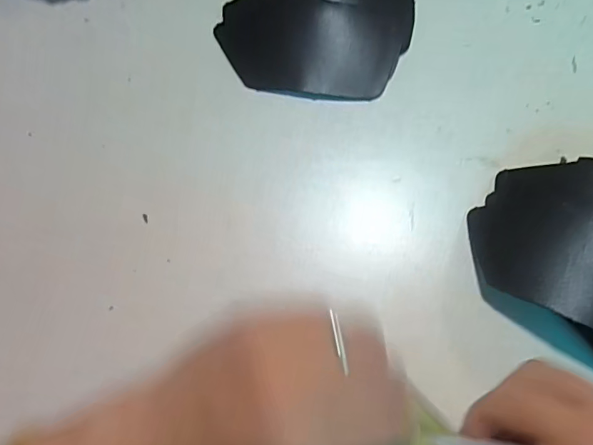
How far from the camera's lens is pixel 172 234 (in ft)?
1.033

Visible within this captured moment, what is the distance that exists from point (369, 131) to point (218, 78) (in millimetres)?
119

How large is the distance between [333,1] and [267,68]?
2.86 inches

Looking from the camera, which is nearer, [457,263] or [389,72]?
[457,263]

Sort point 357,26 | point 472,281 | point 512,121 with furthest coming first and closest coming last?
point 357,26
point 512,121
point 472,281

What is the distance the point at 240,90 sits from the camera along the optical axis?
1.134ft

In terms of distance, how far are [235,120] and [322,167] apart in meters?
0.074

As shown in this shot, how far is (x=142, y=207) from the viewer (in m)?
0.323

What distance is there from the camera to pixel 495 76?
32.4cm

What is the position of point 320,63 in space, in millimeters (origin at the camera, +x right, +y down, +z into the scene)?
(19, -116, 345)

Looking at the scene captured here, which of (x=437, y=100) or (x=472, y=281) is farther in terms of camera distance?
(x=437, y=100)

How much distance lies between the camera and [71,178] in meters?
0.332

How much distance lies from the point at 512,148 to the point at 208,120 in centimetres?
21.8

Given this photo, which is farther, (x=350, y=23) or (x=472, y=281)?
(x=350, y=23)

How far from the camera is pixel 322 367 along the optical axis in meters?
0.184

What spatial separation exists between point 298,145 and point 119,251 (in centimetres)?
14.2

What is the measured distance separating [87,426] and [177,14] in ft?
0.976

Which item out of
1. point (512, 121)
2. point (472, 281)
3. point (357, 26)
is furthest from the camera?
point (357, 26)

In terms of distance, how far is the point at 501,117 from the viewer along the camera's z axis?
0.315m

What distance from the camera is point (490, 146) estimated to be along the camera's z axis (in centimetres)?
30.9

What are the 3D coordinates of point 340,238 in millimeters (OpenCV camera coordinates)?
(30, 11, 299)

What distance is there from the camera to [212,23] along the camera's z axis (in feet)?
1.192

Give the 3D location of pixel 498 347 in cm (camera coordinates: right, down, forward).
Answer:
(12.6, 7.7, 26.2)
